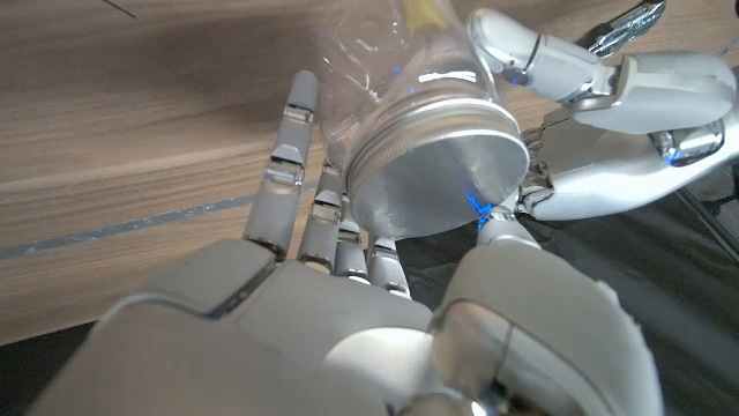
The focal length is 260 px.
Prompt: So how far away from us is the spot at (240, 15) in this picture? (Unit: m) Leave out the unit.
Response: 0.161

Prompt: So how far away from us is the spot at (105, 27) in this picture? (Unit: m) Leave out the unit.
Response: 0.146

Prompt: In this picture, how far from the camera is the spot at (189, 37)? (Unit: m) Leave out the unit.
Response: 0.162

Prompt: Judging by depth only, is the spot at (86, 105) nearer to the viewer than the spot at (77, 28)?
Response: no

Prompt: distance the spot at (246, 31) and the spot at (189, 37)
(Unit: m) Leave out the unit.
Response: 0.034

Prompt: closer one? the spot at (246, 31) / the spot at (164, 126)
Response: spot at (246, 31)

